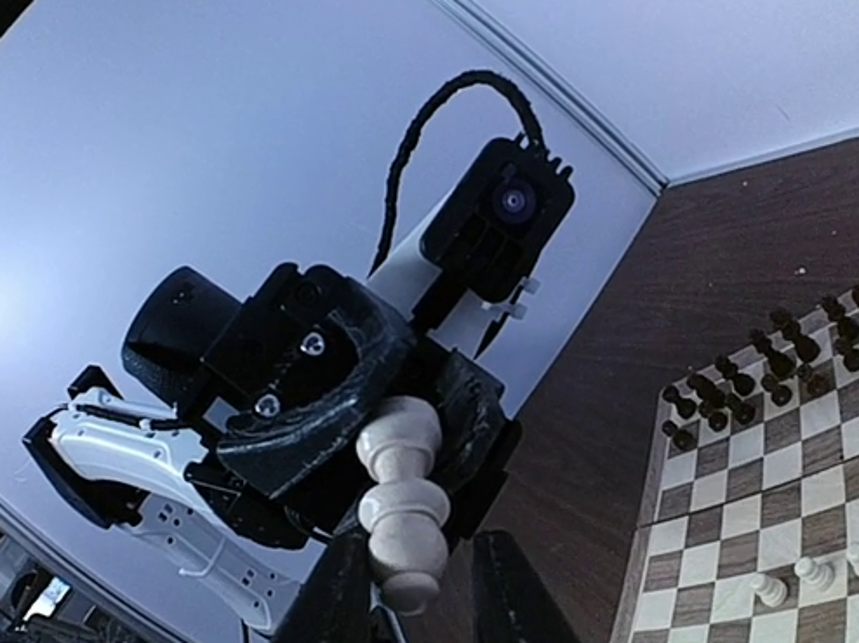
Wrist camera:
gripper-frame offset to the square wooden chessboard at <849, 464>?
26.1cm right, then 14.3cm down, then 13.3cm forward

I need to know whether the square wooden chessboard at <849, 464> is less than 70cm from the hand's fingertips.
yep

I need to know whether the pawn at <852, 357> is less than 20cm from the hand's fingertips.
nope

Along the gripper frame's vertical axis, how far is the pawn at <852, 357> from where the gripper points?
10.7cm down

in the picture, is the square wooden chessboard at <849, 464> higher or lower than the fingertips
higher

